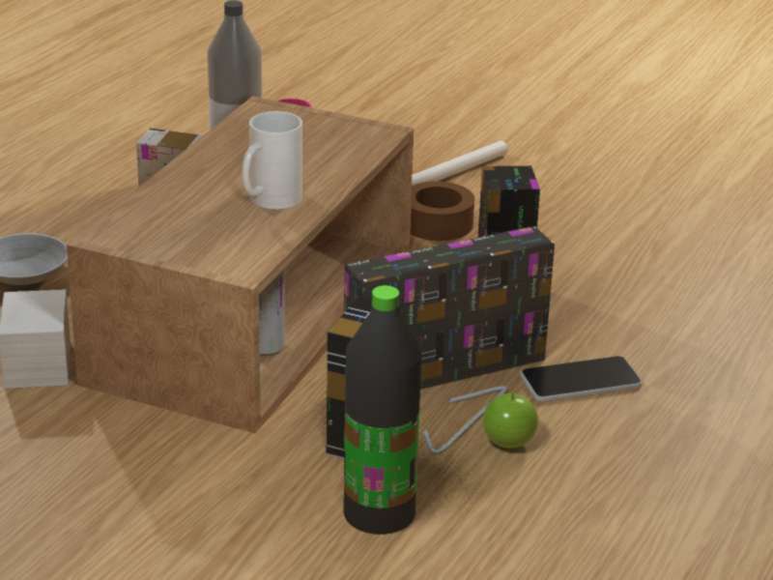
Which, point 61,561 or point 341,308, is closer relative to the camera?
point 61,561

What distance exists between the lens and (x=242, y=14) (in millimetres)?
2682

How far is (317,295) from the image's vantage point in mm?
2477

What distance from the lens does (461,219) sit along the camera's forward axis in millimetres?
2657

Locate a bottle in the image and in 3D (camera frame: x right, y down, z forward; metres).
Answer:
(382, 420), at (-0.005, 0.150, 1.936)

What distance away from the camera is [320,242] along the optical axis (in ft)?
8.590

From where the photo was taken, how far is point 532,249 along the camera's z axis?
2.260m

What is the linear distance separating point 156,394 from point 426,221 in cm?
60.9

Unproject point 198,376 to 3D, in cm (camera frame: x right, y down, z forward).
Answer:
(-24.4, 11.2, 218.7)

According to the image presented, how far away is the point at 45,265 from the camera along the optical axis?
2556mm

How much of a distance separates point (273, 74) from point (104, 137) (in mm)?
410

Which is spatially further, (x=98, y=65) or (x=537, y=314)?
(x=98, y=65)

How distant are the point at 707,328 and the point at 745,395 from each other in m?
0.178

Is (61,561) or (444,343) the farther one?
(444,343)

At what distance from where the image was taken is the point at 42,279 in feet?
8.176

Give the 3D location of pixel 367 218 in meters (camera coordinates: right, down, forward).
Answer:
(-0.029, -0.110, 2.599)

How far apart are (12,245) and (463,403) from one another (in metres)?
0.776

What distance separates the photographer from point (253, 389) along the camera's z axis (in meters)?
2.159
